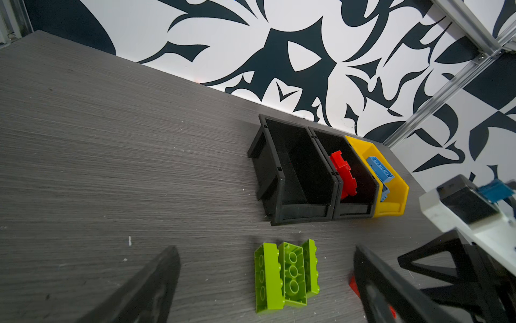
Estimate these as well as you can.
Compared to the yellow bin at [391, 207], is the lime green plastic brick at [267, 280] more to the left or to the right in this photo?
left
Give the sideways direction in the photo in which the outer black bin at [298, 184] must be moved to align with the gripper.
left
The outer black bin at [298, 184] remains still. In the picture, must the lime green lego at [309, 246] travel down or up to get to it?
up
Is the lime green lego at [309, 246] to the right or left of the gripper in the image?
right
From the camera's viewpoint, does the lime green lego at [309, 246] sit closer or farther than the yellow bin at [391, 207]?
closer
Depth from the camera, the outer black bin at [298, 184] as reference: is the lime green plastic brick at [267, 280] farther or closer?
closer
